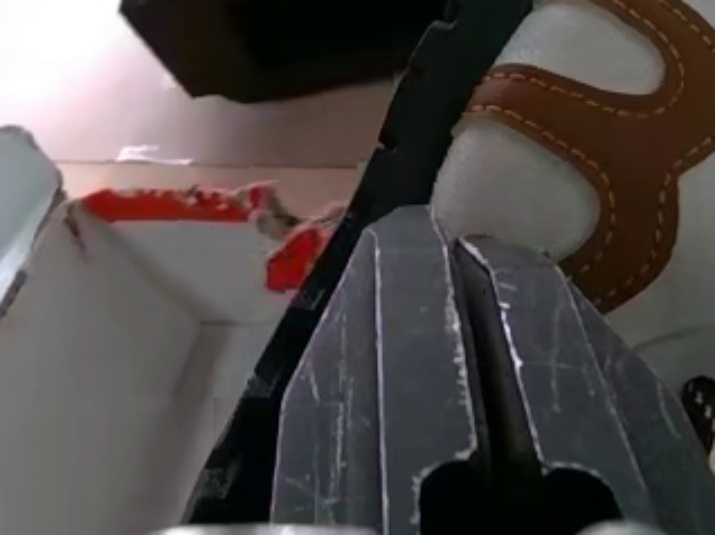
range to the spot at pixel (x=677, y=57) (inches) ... 4.8
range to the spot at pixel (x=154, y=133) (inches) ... 15.0
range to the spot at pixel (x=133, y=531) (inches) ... 11.0
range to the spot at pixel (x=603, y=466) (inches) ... 2.5
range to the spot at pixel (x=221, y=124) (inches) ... 14.4
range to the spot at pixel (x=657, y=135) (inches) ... 4.6
